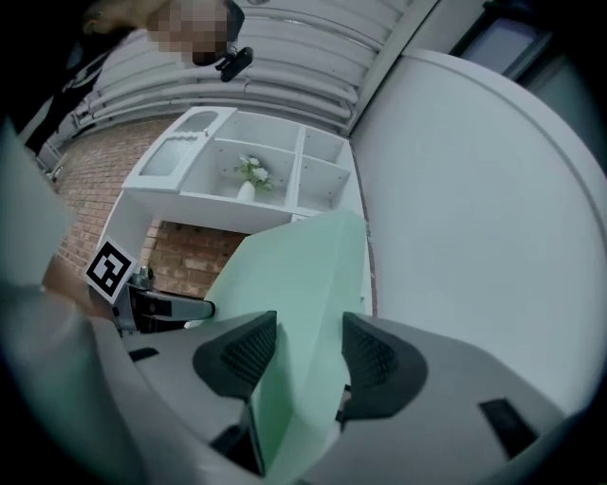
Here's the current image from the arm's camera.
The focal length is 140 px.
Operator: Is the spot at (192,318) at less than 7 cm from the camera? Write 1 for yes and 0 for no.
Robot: 0
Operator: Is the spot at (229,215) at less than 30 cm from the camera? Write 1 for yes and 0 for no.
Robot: 0
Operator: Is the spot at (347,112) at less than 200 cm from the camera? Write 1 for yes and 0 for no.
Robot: 1
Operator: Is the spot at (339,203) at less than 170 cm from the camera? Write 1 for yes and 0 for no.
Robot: 1
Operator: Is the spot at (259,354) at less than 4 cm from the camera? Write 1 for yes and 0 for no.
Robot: 0
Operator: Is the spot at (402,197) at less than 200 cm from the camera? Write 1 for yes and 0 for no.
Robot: 1
